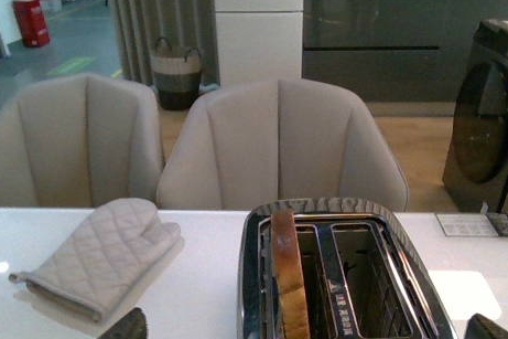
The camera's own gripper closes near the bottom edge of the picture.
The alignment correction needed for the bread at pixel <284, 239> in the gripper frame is 0.3 centimetres right and 10.6 centimetres down.
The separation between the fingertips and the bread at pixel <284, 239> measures 23.7 centimetres.
